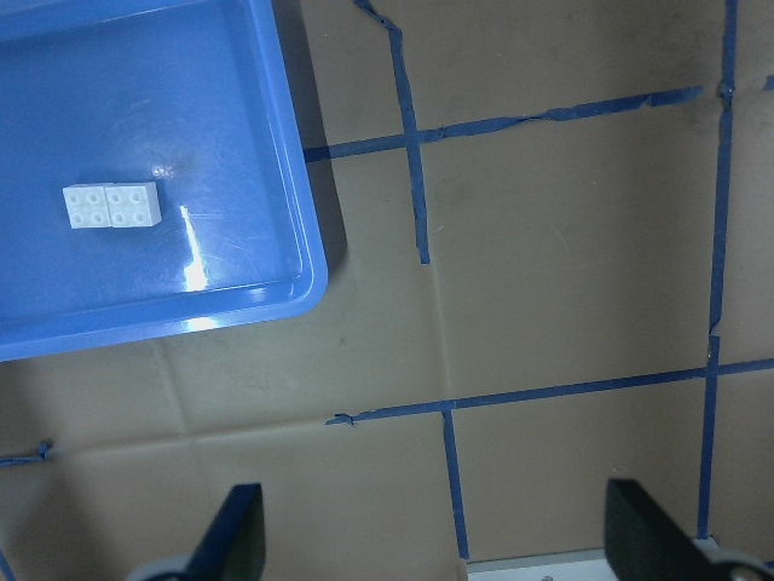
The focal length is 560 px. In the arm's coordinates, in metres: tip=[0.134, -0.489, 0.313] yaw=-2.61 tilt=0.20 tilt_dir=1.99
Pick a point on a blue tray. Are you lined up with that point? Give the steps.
Blue tray: at (162, 91)
Where the gripper would land: (413, 249)
Gap right in the picture ≈ -0.190 m
Gap up in the picture ≈ 0.126 m
Picture right, in the arm's axes = (cos(yaw), sin(yaw)) = (cos(-2.61), sin(-2.61)) = (-0.862, -0.507)
Picture up, in the arm's axes = (-sin(yaw), cos(yaw)) = (0.507, -0.862)
Move = gap right × picture right + gap up × picture up = -0.190 × (-0.862, -0.507) + 0.126 × (0.507, -0.862) = (0.228, -0.012) m
Target = tip + move = (0.134, -0.489) + (0.228, -0.012) = (0.362, -0.501) m
Distance to move = √(0.228² + (-0.012)²) = 0.228 m
Lined up (within 0.02 m)? 0.228 ≥ 0.02, so no
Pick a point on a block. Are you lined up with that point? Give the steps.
Block: at (133, 202)
Where the gripper would land: (413, 249)
Gap right in the picture ≈ -0.218 m
Gap up in the picture ≈ 0.044 m
Picture right, in the arm's axes = (cos(yaw), sin(yaw)) = (cos(-2.61), sin(-2.61)) = (-0.862, -0.507)
Picture up, in the arm's axes = (-sin(yaw), cos(yaw)) = (0.507, -0.862)
Move = gap right × picture right + gap up × picture up = -0.218 × (-0.862, -0.507) + 0.044 × (0.507, -0.862) = (0.210, 0.073) m
Target = tip + move = (0.134, -0.489) + (0.210, 0.073) = (0.344, -0.416) m
Distance to move = √(0.210² + 0.073²) = 0.222 m
Lined up (within 0.02 m)? 0.222 ≥ 0.02, so no
